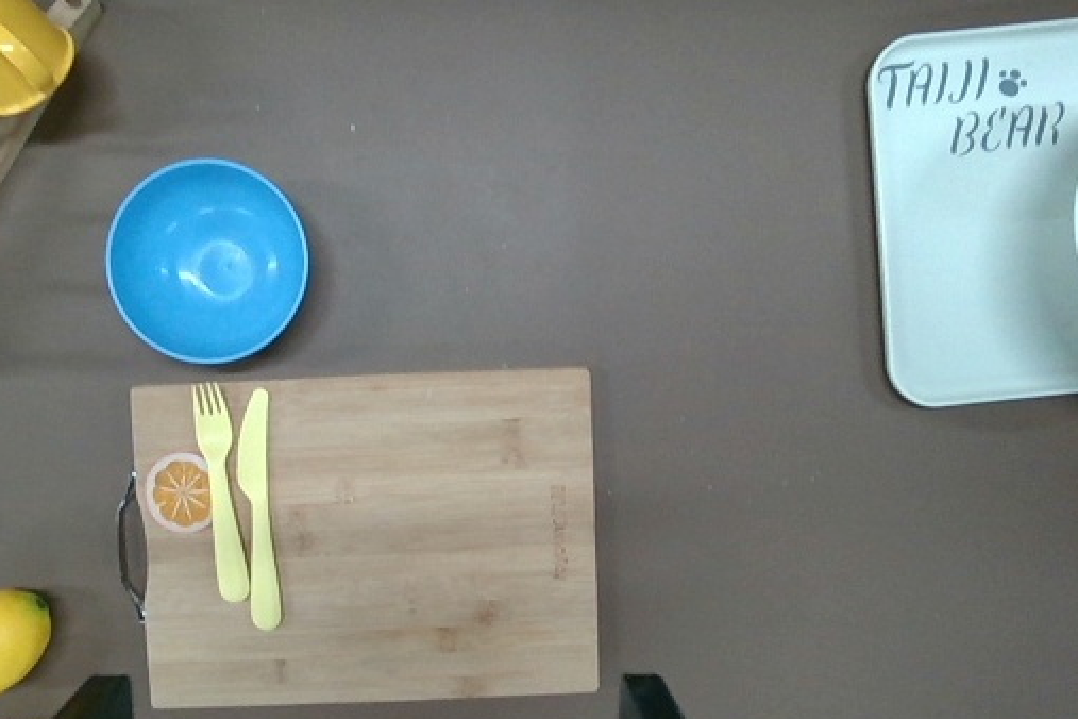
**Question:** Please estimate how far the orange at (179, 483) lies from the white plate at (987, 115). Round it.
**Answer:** 0.64 metres

